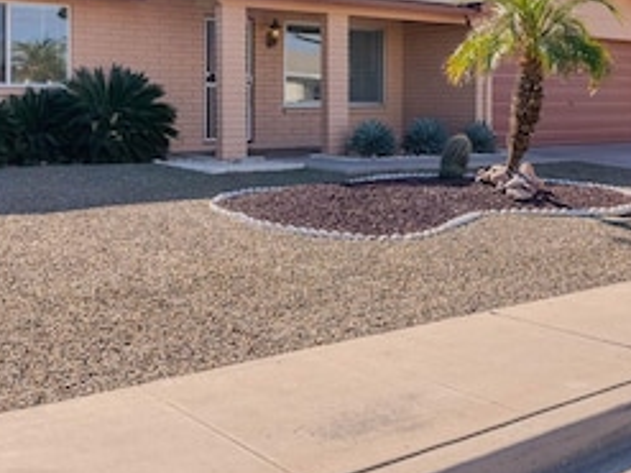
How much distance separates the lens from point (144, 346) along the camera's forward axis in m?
5.69

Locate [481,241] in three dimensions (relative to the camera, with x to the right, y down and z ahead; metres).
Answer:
(1.55, 0.03, 9.13)

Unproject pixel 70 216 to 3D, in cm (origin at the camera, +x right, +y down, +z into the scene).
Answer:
(-254, -22, 998)

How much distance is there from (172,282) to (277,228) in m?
2.41

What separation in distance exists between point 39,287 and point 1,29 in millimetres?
9508

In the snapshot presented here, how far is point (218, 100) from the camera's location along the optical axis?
1596 centimetres

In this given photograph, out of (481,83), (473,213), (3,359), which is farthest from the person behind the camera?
(481,83)

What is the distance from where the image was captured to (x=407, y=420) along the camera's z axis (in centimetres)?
459

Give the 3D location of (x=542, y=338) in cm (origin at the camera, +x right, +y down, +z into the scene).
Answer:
(137, 60, 600)

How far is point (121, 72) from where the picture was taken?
1513 centimetres

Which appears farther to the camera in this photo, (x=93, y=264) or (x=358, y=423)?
(x=93, y=264)

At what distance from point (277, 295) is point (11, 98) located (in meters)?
9.43

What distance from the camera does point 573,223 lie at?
10.2 metres

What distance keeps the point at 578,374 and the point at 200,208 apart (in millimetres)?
6151

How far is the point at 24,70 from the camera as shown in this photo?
15.4 meters

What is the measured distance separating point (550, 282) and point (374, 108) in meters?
12.1

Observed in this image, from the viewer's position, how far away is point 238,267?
775 cm

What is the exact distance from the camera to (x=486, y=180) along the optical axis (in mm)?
12468

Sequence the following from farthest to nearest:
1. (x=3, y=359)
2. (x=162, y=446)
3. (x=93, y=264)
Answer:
(x=93, y=264) → (x=3, y=359) → (x=162, y=446)

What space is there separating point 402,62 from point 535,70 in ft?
28.5

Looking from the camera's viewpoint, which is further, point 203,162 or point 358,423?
point 203,162

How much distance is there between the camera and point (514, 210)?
35.7ft

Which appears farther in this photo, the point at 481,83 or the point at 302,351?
the point at 481,83
